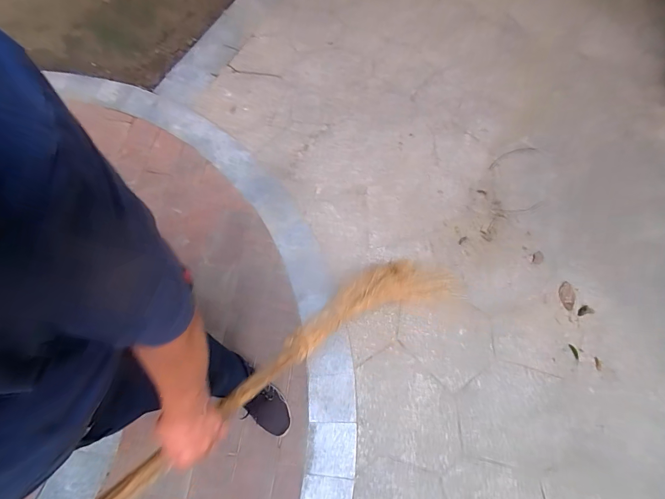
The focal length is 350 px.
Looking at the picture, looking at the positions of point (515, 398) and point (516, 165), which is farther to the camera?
point (516, 165)

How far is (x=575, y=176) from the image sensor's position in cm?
146.0

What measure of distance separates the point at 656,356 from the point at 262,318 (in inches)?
55.15

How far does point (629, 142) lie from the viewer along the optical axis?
158.8 centimetres

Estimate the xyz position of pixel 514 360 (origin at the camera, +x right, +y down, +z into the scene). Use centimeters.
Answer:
(61.8, 37.6, 119.6)

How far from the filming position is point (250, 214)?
1.30 meters

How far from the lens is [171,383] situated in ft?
1.30

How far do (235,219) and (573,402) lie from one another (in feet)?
4.32

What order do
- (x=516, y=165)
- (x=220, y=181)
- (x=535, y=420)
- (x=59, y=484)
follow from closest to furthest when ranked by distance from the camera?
1. (x=59, y=484)
2. (x=535, y=420)
3. (x=220, y=181)
4. (x=516, y=165)

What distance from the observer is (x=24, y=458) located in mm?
259

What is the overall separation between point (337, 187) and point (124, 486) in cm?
114.3

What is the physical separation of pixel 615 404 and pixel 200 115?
1.91 m

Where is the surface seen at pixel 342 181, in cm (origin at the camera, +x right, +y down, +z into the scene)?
(3.8, -27.5, 141.5)

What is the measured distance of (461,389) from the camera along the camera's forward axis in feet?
3.76

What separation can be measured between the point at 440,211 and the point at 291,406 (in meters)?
0.89

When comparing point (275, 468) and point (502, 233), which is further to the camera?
point (502, 233)

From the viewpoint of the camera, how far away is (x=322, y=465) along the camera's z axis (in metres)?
1.03

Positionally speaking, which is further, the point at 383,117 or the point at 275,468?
the point at 383,117

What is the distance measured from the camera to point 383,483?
40.57 inches

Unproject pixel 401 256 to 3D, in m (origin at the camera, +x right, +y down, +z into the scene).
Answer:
(0.252, 0.024, 1.292)

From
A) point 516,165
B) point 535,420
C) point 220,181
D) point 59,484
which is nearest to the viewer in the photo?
point 59,484

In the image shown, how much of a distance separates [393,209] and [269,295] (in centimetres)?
57.8

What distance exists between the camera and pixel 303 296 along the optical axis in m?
1.24
